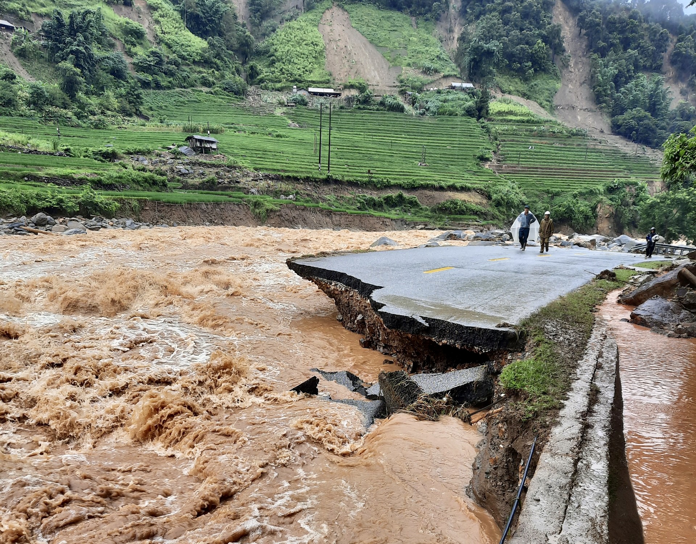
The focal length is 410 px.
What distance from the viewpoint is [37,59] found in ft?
186

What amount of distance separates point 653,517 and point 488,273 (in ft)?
23.0

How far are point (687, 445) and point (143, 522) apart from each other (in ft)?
12.6

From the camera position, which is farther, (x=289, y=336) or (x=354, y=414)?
(x=289, y=336)

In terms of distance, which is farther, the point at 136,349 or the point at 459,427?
the point at 136,349

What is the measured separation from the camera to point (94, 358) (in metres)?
5.52

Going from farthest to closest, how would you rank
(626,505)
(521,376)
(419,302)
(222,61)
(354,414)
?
(222,61) > (419,302) > (354,414) > (521,376) > (626,505)

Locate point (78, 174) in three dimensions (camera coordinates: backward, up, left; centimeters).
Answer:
(-2470, 586, 1618)

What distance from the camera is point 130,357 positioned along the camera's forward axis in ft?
18.9

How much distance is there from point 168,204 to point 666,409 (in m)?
26.5

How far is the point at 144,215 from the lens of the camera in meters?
24.4

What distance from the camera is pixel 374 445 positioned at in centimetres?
363

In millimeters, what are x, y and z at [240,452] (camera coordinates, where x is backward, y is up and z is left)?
(-3619, -1589, 948)

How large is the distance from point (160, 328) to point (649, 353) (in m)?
7.10

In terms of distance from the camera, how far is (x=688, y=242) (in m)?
28.2

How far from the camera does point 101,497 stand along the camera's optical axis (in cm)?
297

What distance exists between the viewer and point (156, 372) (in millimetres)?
5309

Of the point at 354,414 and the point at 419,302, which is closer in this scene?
the point at 354,414

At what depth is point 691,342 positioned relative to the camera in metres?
5.46

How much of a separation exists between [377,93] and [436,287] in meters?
80.3

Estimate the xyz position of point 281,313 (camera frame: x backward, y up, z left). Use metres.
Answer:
(-8.57, -0.87, 1.39)

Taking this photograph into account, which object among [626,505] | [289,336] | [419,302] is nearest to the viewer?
[626,505]

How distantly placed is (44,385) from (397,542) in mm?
4494
